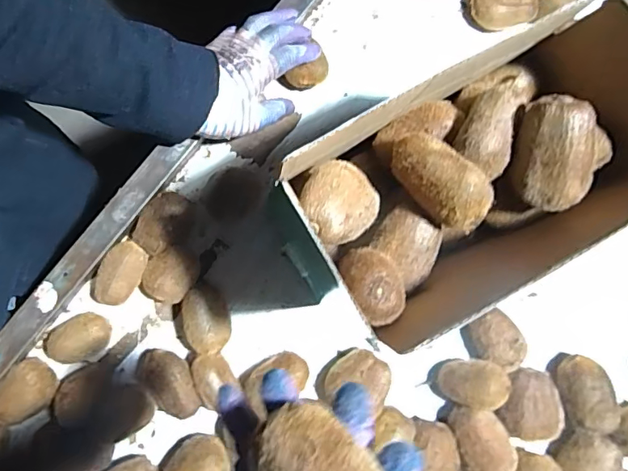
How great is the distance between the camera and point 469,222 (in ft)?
1.152

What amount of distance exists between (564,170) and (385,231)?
0.400 ft

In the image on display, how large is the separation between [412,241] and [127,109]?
0.863 feet

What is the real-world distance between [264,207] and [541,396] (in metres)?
0.309

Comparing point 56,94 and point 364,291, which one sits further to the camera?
point 56,94

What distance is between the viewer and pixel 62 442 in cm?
47.9

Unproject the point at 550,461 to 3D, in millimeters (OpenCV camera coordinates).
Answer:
(209, 199, 523)

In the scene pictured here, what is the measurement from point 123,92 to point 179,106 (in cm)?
5.0

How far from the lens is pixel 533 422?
0.514 metres

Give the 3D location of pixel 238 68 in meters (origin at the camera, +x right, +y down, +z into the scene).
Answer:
(-0.072, -0.160, 0.453)

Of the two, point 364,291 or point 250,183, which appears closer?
point 364,291

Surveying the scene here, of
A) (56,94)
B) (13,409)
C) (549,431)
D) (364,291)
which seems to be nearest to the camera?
(364,291)

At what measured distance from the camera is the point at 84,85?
1.232 ft

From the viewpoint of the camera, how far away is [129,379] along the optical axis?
0.500 m

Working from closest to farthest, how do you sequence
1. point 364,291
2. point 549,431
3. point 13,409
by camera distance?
point 364,291
point 13,409
point 549,431

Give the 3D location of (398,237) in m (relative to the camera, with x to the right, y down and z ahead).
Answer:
(0.058, -0.001, 0.373)

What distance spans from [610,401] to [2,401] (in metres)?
0.558

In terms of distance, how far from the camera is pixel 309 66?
19.90 inches

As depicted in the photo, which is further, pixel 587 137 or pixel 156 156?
pixel 156 156

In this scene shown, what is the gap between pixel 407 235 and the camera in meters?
0.371

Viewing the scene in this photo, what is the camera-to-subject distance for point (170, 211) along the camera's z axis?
480 mm

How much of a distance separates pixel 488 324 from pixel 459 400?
0.248 feet

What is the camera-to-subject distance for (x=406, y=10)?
56.6cm
